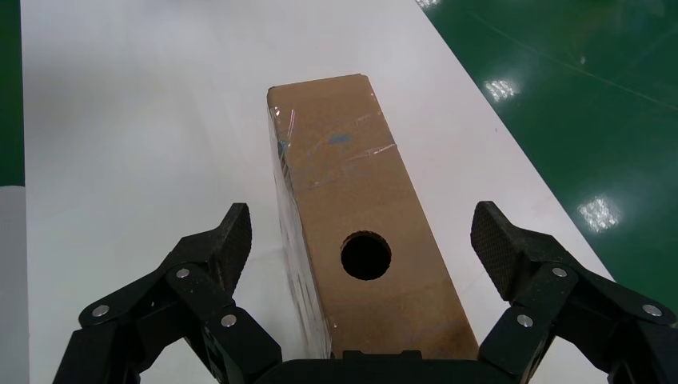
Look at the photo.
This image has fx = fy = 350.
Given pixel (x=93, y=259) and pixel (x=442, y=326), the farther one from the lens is pixel (x=93, y=259).
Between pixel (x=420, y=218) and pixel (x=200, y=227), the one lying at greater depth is pixel (x=200, y=227).
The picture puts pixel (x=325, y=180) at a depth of 15.5 cm.
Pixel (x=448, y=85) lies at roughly 48.2 cm from the camera.
